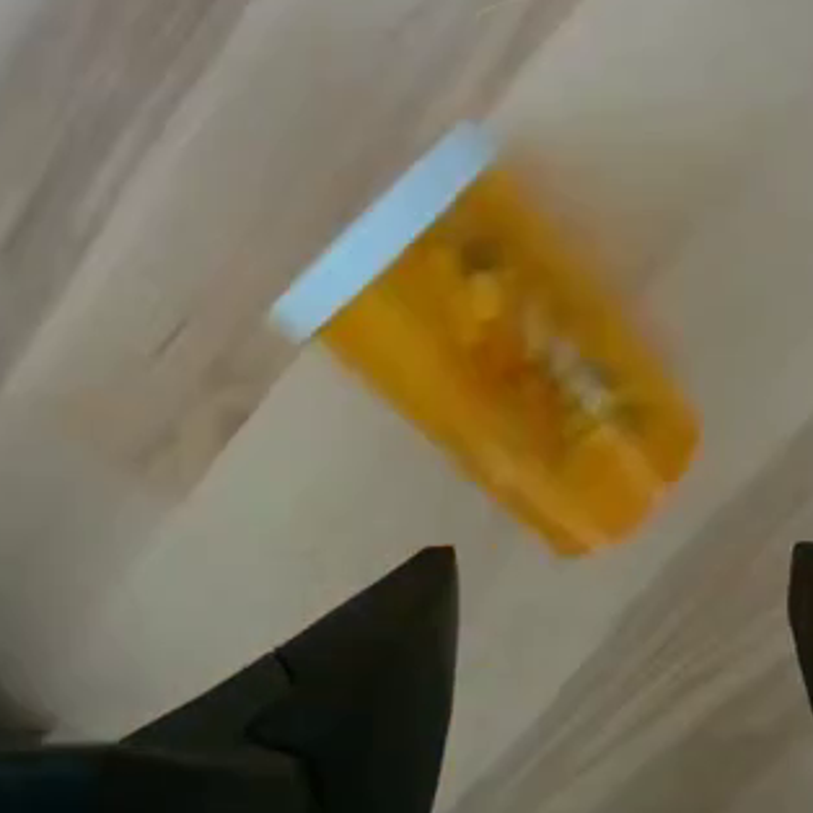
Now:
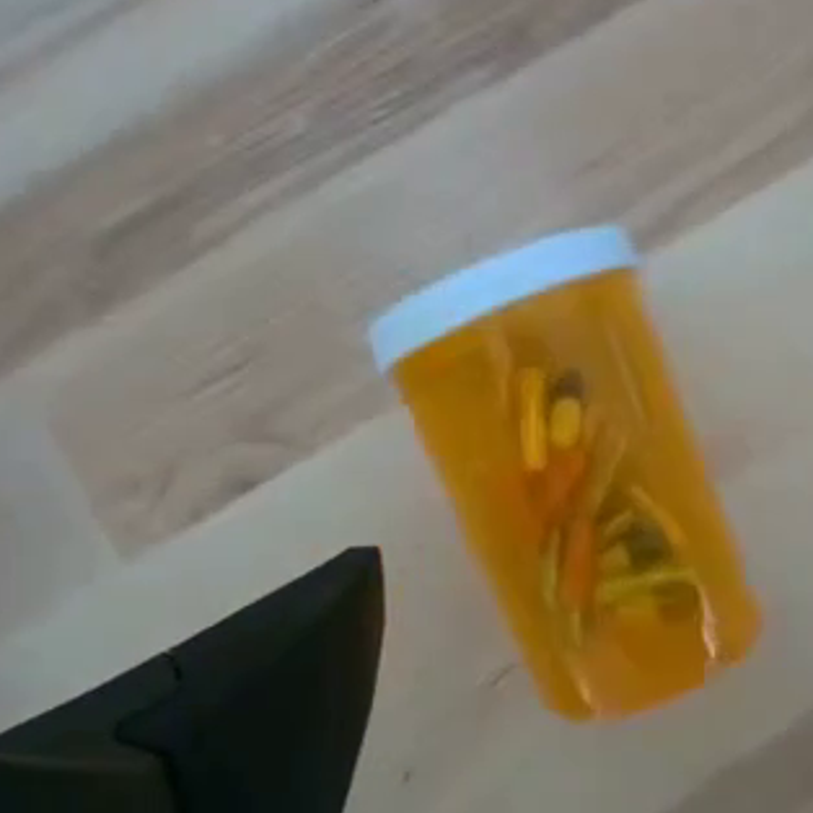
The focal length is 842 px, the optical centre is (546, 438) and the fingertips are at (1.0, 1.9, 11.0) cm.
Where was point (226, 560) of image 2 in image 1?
[253, 480]
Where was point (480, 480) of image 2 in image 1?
[419, 379]
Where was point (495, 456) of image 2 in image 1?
[429, 353]
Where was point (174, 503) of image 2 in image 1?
[191, 449]
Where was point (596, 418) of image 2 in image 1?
[511, 282]
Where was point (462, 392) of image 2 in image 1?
[380, 321]
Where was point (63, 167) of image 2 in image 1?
out of view
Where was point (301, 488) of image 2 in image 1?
[283, 408]
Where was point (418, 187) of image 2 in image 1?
[256, 104]
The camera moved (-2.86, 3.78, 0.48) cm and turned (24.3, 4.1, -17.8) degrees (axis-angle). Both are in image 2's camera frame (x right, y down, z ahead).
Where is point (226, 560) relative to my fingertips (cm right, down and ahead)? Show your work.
Same point in image 1: (253, 480)
Lens distortion: small
With the camera's turn undone = (253, 480) rotated by (-24.3, -4.1, 17.8) degrees = (93, 750)
Shift in y = 750 - 560 = 190 px
Pixels from centre = 750 - 438 = 312 px
Depth = (focal length * move down - pixels from centre * move ahead) / shift = (842 * 3.78 - 312 * 0.48) / 190 = (3182.76 - 149.76) / 190 = 3033 / 190 = 16.0 cm
Right of the camera = (x - centre x) * depth / focal length = (226 - 546) * 16.0 / 842 = -6.1 cm
Down from the camera = (y - centre y) * depth / focal length = (560 - 438) * 16.0 / 842 = 2.3 cm
From the fingertips = (right, down, depth) - fingertips = (-6.1, 2.3, 16.0) - (1.0, 1.9, 11.0) = (-7.1, 0.4, 5.0) cm
Between the fingers? no
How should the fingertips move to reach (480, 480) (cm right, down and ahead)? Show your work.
Same point in image 1: (419, 379)
Lens distortion: small
With the camera's turn undone = (419, 379) rotated by (-24.3, -4.1, 17.8) degrees = (316, 695)
Shift in y = 695 - 480 = 215 px
Pixels from centre = 695 - 438 = 257 px
Depth = (focal length * move down - pixels from centre * move ahead) / shift = (842 * 3.78 - 257 * 0.48) / 215 = (3182.76 - 123.36) / 215 = 3059.4 / 215 = 14.2 cm
Right of the camera = (x - centre x) * depth / focal length = (480 - 546) * 14.2 / 842 = -1.1 cm
Down from the camera = (y - centre y) * depth / focal length = (480 - 438) * 14.2 / 842 = 0.7 cm
From the fingertips = (right, down, depth) - fingertips = (-1.1, 0.7, 14.2) - (1.0, 1.9, 11.0) = (-2.1, -1.2, 3.2) cm
Between the fingers? no
